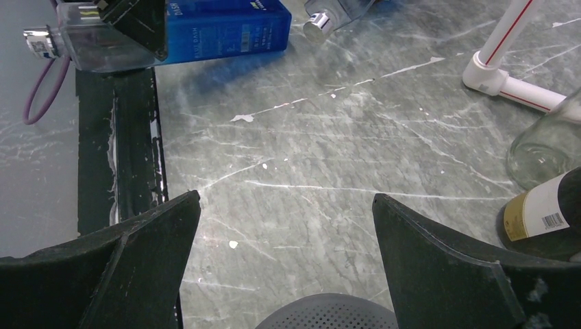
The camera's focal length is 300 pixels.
<question>Which is nearer to bumping into the bottom border of the picture: the blue bottle @ <218, 29> or the dark bottle @ <539, 217>?</question>
<answer>the dark bottle</answer>
<question>If the screen darkens row by row starting at the bottom, which of the blue bottle @ <218, 29> or the dark bottle @ <539, 217> goes dark first?</question>
<answer>the dark bottle</answer>
<question>For the longest reach from an image edge to the dark bottle @ <539, 217>, should the arm enter from the right or left edge?</question>
<answer>left</answer>
<question>Once the picture is given a quarter turn to the right, is the blue bottle @ <218, 29> positioned lower or higher than the dark bottle @ <539, 217>?</question>
<answer>higher</answer>
